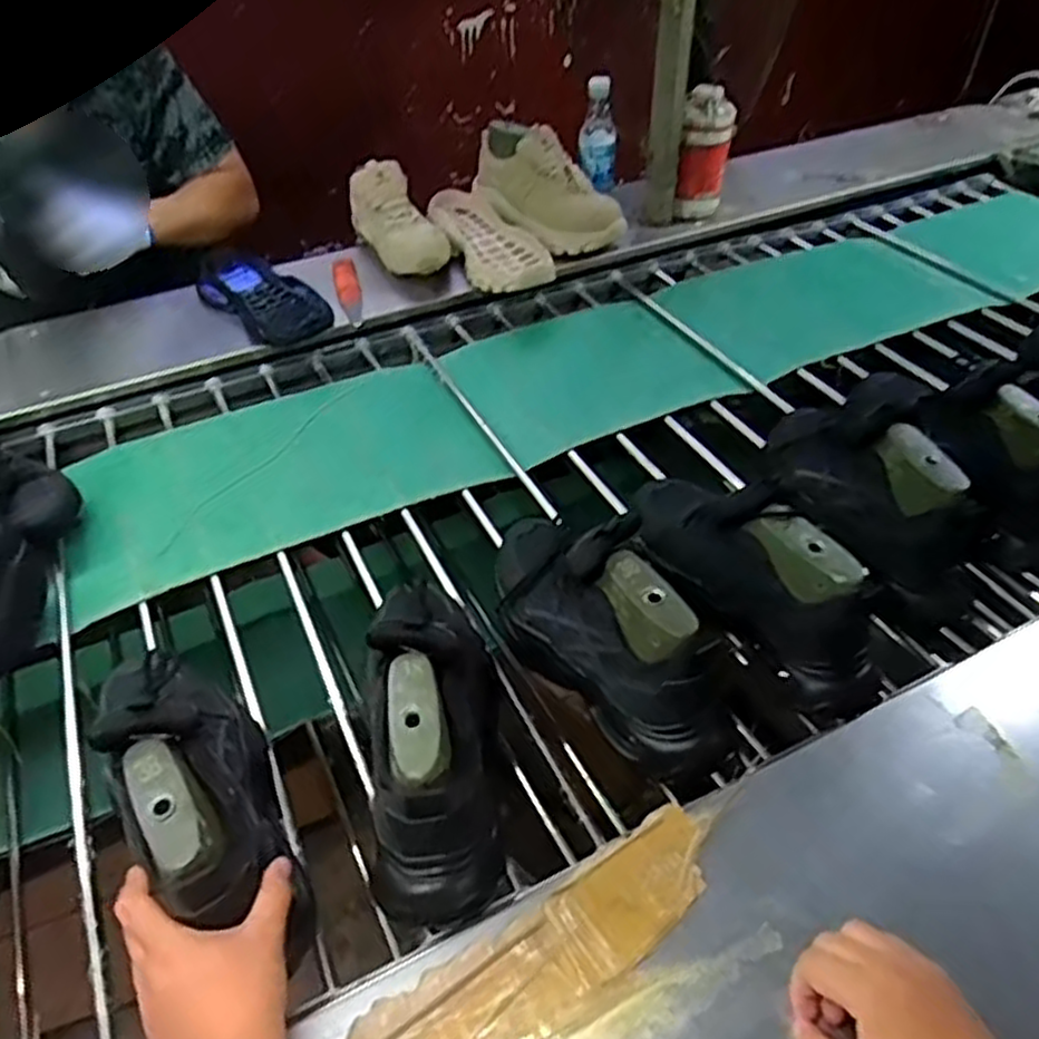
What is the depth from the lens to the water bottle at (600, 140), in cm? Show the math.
Edges: (598, 74), (598, 190)
Physical size parallel to the image plane ≈ 19.4 cm
Size in the image = 190 - 74 = 116 px
Focal length ≈ 810 px
Depth = focal length · physical size / size in the image = 810 · 19.4 / 116 = 135.5 cm
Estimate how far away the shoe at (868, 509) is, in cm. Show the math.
Edges: (816, 408), (958, 619)
Physical size parallel to the image plane ≈ 25.2 cm
Size in the image = √((958 - 816)² + (619 - 408)²) = 254 px
Depth = focal length · physical size / size in the image = 810 · 25.2 / 254 = 80.4 cm
